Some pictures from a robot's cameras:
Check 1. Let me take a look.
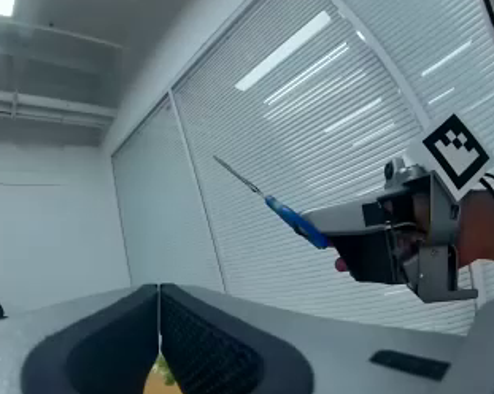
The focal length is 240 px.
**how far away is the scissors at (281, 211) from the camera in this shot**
0.24 m

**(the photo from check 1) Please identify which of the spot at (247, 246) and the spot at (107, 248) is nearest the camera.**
the spot at (247, 246)

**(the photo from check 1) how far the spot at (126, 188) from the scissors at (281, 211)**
2.06 m

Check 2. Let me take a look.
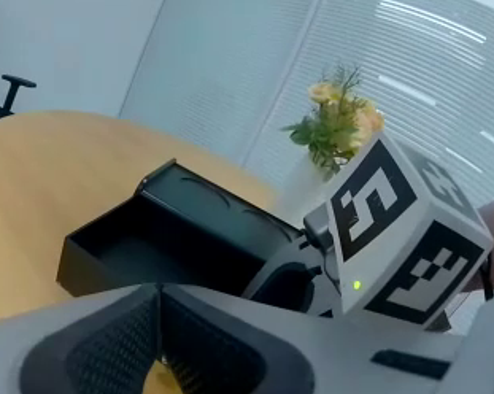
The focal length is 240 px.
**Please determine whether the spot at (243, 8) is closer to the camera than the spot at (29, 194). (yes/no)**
no

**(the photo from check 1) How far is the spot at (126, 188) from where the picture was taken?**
1.98 m

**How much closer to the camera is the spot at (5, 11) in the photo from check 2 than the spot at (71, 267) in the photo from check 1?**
1.04 m

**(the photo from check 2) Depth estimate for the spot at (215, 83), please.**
1.25 m

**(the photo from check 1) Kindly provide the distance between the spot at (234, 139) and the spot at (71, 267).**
1.82 m

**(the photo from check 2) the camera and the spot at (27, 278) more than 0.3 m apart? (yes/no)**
no

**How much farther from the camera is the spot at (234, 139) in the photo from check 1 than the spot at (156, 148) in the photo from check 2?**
0.66 m

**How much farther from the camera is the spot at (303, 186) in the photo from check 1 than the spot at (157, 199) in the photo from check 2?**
0.86 m

